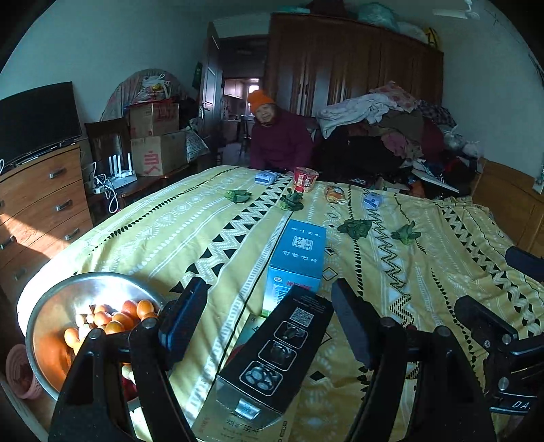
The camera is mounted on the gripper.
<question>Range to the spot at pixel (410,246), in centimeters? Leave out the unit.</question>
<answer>67.9</answer>
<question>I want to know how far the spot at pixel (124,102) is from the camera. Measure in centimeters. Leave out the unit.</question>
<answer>119.7</answer>
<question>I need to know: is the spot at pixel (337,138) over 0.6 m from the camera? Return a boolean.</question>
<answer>True</answer>
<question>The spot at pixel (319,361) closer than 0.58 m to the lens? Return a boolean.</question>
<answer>True</answer>
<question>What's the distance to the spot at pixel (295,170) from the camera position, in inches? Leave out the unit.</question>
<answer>40.2</answer>
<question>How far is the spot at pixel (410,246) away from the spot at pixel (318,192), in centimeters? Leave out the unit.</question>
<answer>55.0</answer>
